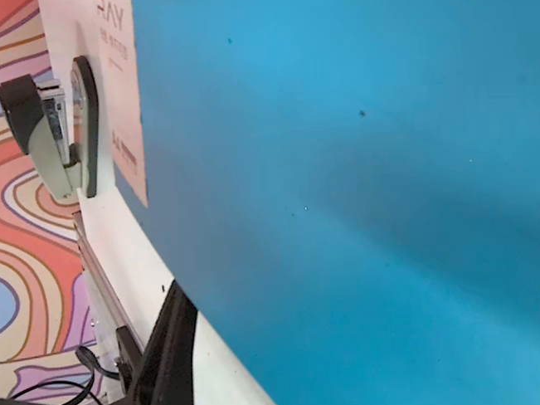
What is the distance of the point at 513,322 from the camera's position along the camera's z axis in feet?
0.319

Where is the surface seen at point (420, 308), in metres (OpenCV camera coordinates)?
(0.033, 0.021, 0.117)

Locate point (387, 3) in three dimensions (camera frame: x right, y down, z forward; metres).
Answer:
(0.023, -0.036, 0.103)

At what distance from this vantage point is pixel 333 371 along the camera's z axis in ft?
0.505

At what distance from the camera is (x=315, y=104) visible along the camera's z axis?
0.130 metres

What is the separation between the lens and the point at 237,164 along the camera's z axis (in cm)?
17.2

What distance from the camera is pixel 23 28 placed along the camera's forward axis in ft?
2.105

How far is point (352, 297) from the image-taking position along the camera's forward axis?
0.137 m

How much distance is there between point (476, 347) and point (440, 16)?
0.059m

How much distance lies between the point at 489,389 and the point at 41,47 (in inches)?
25.66

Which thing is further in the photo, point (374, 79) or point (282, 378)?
point (282, 378)

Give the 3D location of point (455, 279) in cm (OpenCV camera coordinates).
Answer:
(3.7, 1.4, 10.6)

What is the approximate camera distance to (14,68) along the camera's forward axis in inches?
25.72

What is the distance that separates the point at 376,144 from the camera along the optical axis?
0.380 ft

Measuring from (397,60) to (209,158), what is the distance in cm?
9.5

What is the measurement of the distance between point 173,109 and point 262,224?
6.2cm

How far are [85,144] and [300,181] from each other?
1.244ft

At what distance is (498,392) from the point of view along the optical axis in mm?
104

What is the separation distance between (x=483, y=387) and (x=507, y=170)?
43 mm
